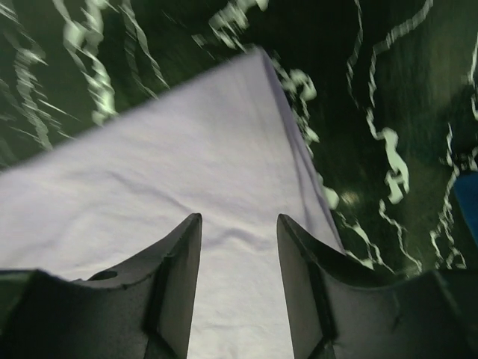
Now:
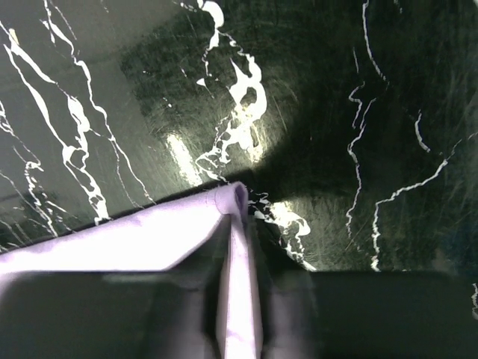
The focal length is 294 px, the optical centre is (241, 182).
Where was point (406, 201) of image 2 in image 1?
[400, 48]
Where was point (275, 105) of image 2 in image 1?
out of view
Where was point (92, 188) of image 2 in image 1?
[99, 76]
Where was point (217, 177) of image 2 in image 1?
[233, 44]
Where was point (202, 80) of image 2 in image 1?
out of view
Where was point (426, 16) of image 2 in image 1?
out of view
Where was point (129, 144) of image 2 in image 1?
[146, 16]
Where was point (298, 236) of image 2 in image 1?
[305, 102]
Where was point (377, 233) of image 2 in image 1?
[374, 85]
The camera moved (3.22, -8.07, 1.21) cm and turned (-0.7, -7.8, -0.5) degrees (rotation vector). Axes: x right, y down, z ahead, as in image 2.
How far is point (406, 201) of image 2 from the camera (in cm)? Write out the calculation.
Match in image 1: (400, 48)
Lens distortion: small
With the camera's turn undone = (400, 48) rotated by (0.7, 7.8, 0.5) degrees = (459, 33)
Disparity in y = 33 − 201 = -168 px
Pixels from centre = 33 − 182 = -149 px
Depth = (focal length × move down − pixels from centre × move ahead) ÷ disparity = (294 × (-8.07) − (-149) × 1.21) ÷ (-168) = (-2372.58 − (-180.29)) ÷ (-168) = -2192.29 ÷ (-168) = 13.0 cm
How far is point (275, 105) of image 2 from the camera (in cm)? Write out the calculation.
Match in image 1: out of view, so can't triangulate
Depth ≈ 12.6 cm
